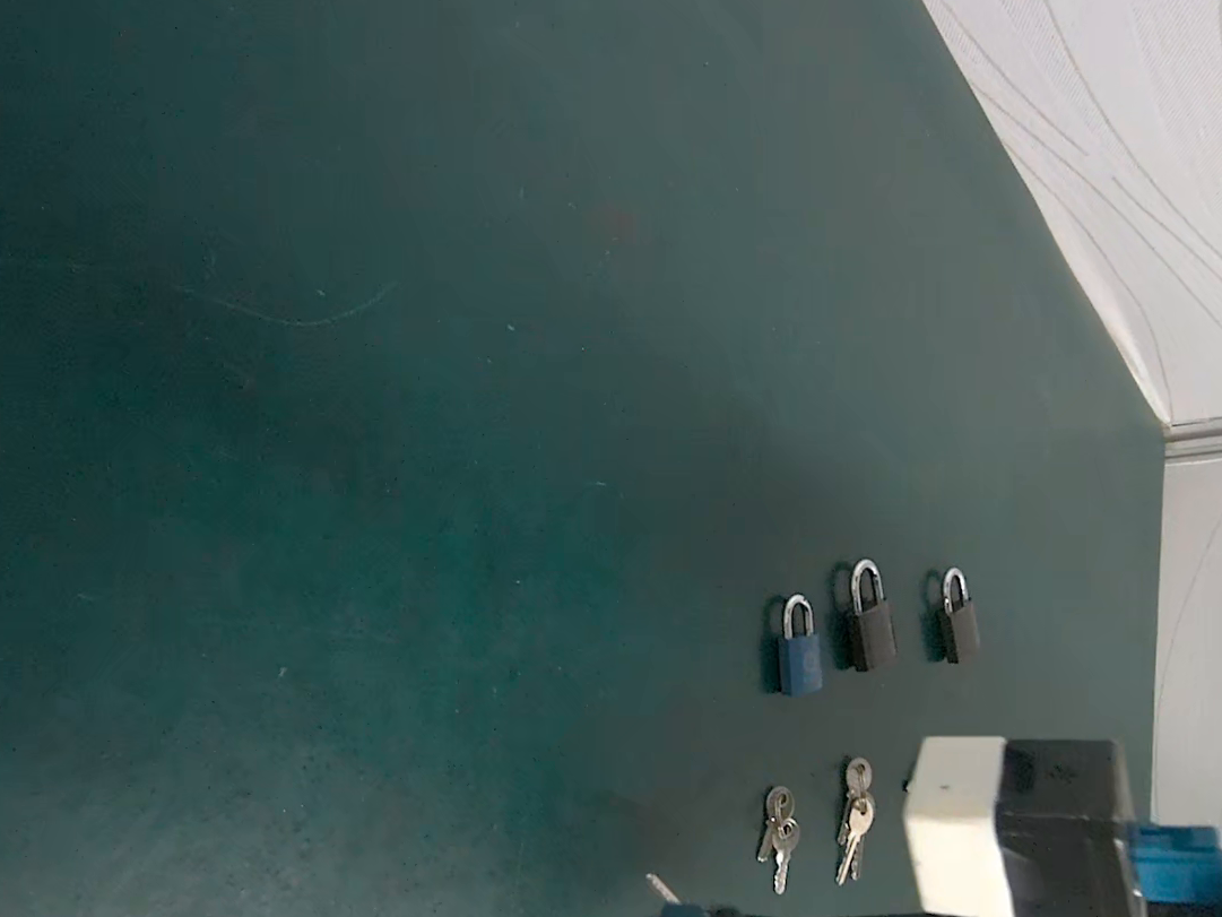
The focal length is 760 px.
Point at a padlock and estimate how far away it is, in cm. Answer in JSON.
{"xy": [867, 611], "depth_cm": 38.5}
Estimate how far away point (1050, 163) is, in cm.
59.6
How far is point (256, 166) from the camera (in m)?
0.209
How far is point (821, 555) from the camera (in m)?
0.379
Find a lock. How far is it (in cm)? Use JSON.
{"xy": [799, 649], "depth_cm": 34.6}
